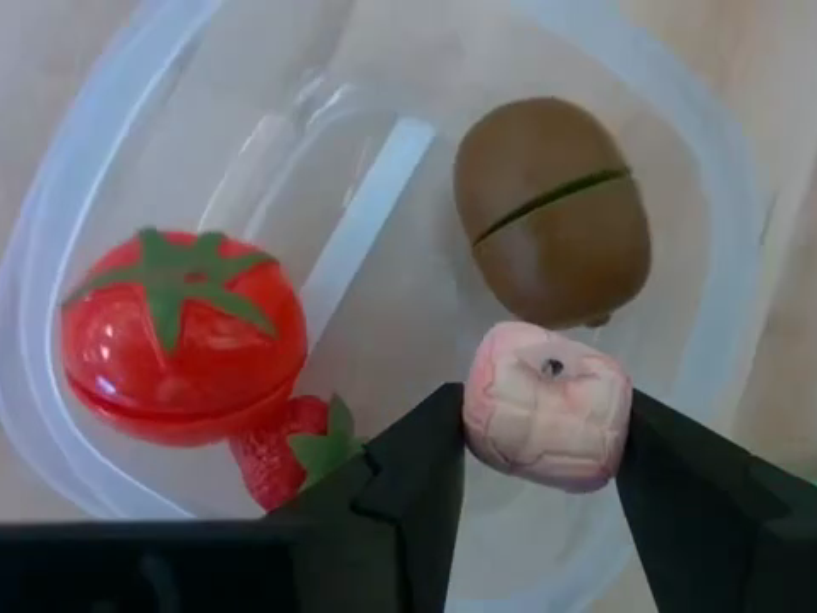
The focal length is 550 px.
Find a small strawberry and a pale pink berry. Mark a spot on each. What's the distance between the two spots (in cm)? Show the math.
Small strawberry: at (286, 457), depth ≈ 15.7 cm
Pale pink berry: at (547, 409), depth ≈ 8.9 cm
Gap in the image plane ≈ 7.2 cm
Depth gap = 15.7 - 8.9 = 6.8 cm
Total distance = √(gap in the image plane² + depth gap²) = √(7.2² + 6.8²) = 9.9 cm
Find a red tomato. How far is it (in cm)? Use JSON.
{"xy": [189, 334], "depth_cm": 13.7}
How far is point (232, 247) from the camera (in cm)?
15.6
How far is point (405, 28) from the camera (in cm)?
21.3
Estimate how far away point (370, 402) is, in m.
0.190
